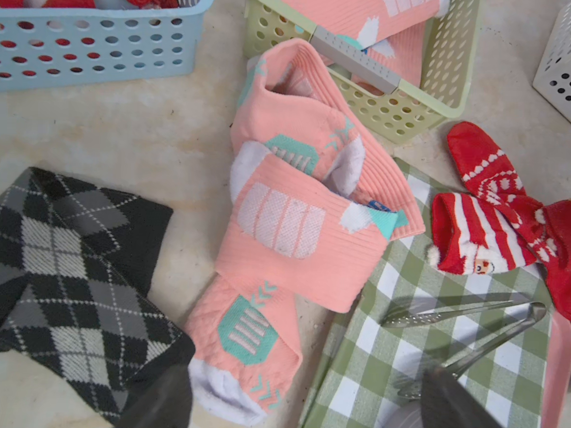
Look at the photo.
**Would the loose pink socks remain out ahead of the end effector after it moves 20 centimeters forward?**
No.

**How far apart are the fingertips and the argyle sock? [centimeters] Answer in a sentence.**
The gap between the jaw tips and the argyle sock is about 20.2 centimeters.

